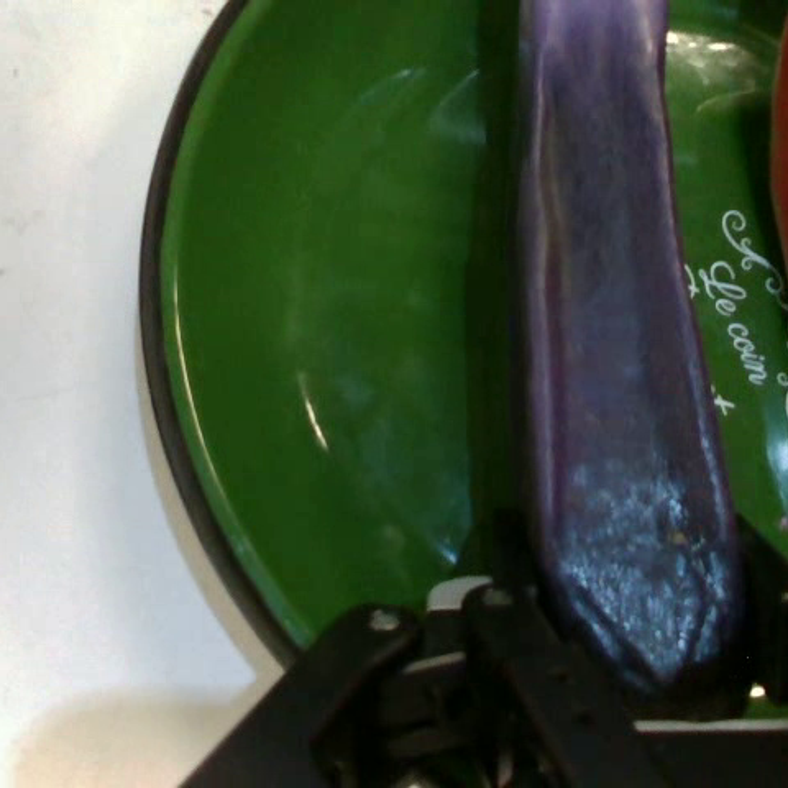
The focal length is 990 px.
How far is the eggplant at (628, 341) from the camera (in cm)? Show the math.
True size ≈ 3.0 cm
Opposite edges: (525, 355), (696, 332)
Apparent size = √((696 - 525)² + (355 - 332)²) = 173 px
Distance from the camera = focal length × true size / apparent size = 990 × 3.0 / 173 = 17.2 cm
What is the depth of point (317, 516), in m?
0.200
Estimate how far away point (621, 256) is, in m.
0.175
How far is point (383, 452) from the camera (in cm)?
21.1
